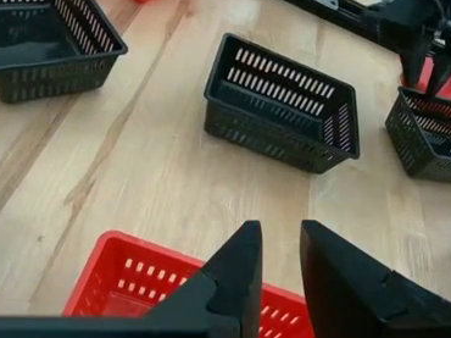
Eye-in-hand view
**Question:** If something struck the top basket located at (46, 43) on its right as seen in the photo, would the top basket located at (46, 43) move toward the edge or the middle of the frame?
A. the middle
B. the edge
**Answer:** B. the edge

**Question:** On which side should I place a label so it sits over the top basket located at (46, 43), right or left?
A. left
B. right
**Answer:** A. left

